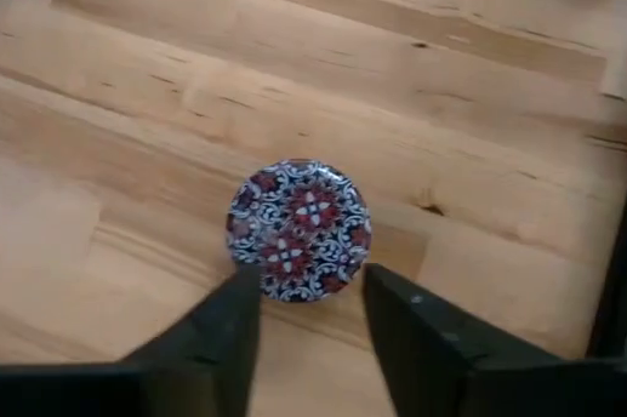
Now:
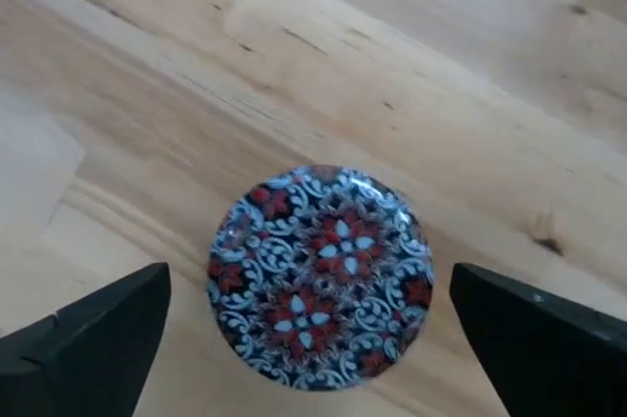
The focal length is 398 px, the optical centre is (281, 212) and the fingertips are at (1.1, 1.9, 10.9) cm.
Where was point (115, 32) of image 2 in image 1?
[110, 120]
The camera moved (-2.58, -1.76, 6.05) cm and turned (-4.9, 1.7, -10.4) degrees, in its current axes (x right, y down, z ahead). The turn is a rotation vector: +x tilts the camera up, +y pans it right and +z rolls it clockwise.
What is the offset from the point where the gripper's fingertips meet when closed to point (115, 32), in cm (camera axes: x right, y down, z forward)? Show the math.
Same point in image 1: (110, 120)
Lens distortion: small
With the camera's turn undone = (110, 120) rotated by (4.9, -1.7, 10.4) degrees = (114, 50)
Shift in y = 50 - 32 = 18 px
Pixels from centre = 50 - 212 = -162 px
Depth = (focal length × move down - pixels from centre × move ahead) / shift = (398 × (-1.76) - (-162) × 6.05) / 18 = (-700.48 - (-980.1)) / 18 = 279.62 / 18 = 15.5 cm
Right of the camera ≈ -6.6 cm
Down from the camera ≈ -7.2 cm
Offset = (right, down, depth) - fingertips = (-6.6, -7.2, 15.5) - (1.1, 1.9, 10.9) = (-7.7, -9.1, 4.6) cm
Would the fingertips close on that exact spot? no
